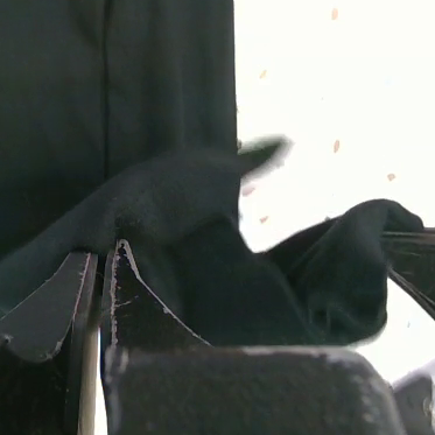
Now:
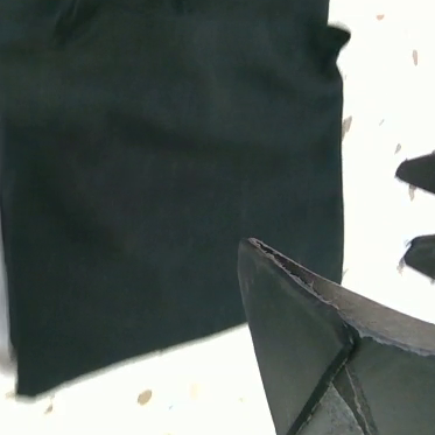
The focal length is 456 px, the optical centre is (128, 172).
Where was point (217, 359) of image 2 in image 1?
hidden
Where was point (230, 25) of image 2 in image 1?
out of view
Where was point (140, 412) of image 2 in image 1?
hidden
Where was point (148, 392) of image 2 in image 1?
hidden
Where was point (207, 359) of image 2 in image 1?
hidden
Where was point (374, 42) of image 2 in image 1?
out of view
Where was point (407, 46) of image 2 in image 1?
[326, 1]
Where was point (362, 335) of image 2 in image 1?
on the gripper
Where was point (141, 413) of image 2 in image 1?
hidden
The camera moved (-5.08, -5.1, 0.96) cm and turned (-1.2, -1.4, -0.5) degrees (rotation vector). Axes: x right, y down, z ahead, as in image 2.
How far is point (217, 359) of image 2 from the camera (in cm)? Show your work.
In image 1: hidden, so can't triangulate
Depth by eye: about 31.0 cm
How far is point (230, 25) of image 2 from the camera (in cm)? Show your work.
In image 1: out of view, so can't triangulate
Depth by eye: about 27.4 cm
